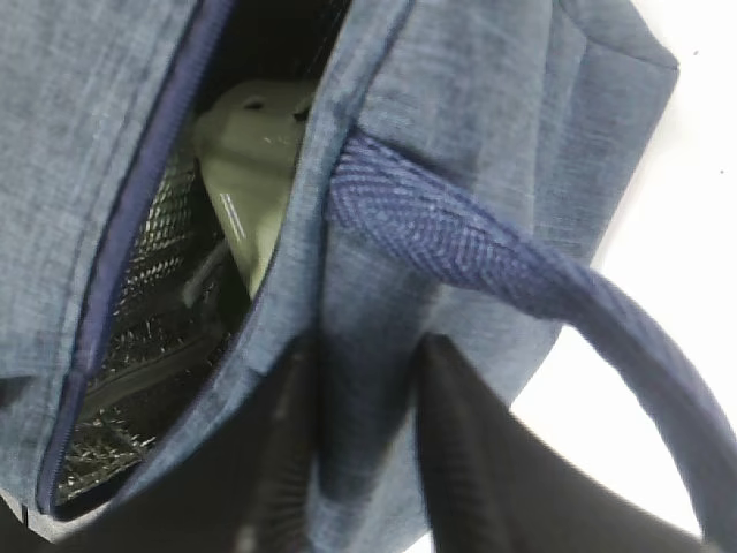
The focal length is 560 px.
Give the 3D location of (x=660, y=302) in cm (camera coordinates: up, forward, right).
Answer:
(-1.9, 23.0, 11.7)

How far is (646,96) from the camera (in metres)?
0.22

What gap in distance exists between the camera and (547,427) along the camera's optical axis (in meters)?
0.26

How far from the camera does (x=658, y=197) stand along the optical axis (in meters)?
0.23

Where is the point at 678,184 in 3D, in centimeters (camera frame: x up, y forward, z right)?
(2.8, 22.3, 12.1)

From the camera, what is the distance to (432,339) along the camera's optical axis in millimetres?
114

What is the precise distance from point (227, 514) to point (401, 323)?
0.181 ft

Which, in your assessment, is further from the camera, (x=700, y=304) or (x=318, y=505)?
(x=700, y=304)

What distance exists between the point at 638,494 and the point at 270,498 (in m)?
0.23

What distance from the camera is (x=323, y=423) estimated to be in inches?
4.61

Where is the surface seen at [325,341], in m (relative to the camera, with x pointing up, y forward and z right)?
(-0.017, 0.114, -0.009)

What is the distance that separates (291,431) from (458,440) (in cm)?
2.5

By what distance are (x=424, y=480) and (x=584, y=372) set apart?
0.16m

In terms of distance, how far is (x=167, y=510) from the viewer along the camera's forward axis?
63 mm

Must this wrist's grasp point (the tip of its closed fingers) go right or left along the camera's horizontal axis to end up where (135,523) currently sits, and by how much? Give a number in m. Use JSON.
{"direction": "left", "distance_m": 0.024}

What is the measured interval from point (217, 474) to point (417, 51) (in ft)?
0.24

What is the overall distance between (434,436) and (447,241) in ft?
0.11

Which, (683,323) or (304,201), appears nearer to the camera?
(304,201)

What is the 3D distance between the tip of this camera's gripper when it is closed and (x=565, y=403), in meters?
0.16

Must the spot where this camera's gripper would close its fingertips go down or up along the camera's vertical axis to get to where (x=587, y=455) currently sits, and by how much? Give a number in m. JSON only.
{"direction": "down", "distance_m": 0.063}

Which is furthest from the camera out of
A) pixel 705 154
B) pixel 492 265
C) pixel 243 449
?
pixel 705 154

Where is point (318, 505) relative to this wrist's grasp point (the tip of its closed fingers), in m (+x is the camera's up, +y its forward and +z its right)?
(-0.028, 0.001, -0.010)

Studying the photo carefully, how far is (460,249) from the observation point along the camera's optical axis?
0.329ft

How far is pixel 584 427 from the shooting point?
0.25 metres

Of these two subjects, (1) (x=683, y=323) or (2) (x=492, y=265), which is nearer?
(2) (x=492, y=265)

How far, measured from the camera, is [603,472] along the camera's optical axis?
0.814 ft

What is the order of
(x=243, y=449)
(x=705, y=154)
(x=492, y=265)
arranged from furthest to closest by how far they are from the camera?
(x=705, y=154) > (x=492, y=265) > (x=243, y=449)
